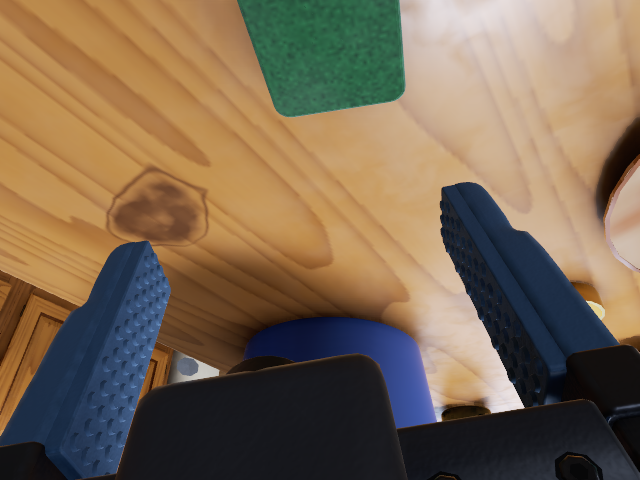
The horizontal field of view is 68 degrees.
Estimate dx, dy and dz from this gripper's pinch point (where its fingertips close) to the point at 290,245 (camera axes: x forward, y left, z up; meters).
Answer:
(0.256, 0.018, -0.004)

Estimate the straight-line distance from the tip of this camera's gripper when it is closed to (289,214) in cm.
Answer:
22.5

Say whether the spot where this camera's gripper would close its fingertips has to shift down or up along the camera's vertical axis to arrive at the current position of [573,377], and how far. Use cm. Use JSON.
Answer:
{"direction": "down", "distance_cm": 2.0}

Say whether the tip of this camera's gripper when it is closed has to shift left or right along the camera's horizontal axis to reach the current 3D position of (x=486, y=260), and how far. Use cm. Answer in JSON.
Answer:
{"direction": "right", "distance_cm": 3.9}

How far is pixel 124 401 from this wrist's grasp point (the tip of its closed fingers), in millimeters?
57

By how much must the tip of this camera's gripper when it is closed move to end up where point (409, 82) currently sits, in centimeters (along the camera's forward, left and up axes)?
(13.0, -5.4, 8.6)

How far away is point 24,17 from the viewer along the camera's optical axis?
23.1cm

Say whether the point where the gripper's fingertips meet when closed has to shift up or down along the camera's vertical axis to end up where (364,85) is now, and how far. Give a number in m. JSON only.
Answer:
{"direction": "up", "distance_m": 0.073}

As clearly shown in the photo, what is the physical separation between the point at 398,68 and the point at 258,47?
63mm

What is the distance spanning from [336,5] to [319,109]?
0.173 ft

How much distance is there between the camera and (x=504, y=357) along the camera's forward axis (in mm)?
91

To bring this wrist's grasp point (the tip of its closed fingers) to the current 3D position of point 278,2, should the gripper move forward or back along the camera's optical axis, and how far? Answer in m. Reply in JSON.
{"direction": "forward", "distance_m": 0.063}

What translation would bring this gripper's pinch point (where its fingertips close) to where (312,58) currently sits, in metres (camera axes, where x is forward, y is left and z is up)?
(0.083, -0.002, 0.081)

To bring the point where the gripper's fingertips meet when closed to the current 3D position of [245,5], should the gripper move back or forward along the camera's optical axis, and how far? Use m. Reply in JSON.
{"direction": "forward", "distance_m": 0.064}

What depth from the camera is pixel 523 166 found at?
0.307 m

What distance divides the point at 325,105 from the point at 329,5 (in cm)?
5.0

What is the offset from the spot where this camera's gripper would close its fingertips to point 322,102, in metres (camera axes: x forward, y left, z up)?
(0.102, -0.007, 0.067)

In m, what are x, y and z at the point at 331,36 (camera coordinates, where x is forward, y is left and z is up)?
(0.202, -0.005, 0.087)

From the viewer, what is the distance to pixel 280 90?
225 mm

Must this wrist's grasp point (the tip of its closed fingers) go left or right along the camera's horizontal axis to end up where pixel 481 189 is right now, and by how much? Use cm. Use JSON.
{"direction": "right", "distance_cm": 4.5}
